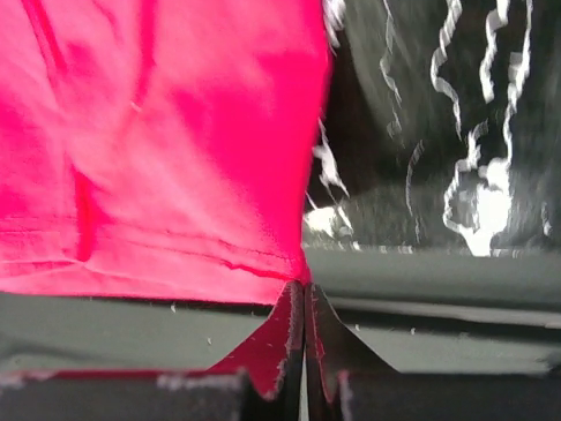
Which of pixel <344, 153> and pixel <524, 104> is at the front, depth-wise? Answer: pixel <524, 104>
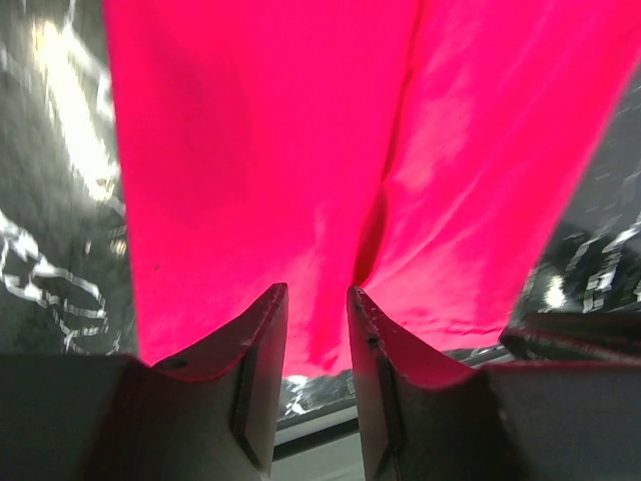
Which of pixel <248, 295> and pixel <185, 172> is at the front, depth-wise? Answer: pixel <185, 172>
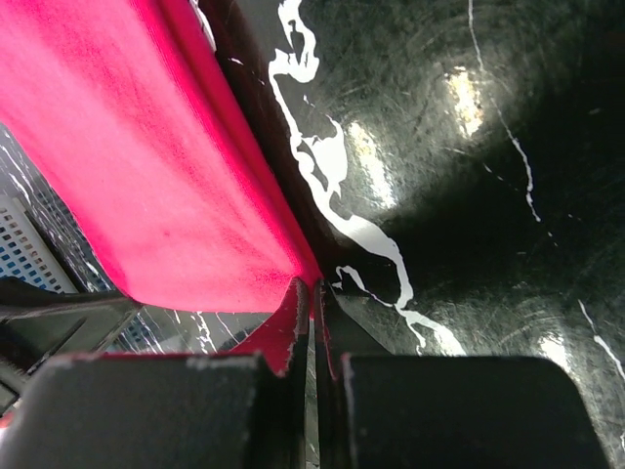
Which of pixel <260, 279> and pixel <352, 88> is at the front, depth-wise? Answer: pixel <352, 88>
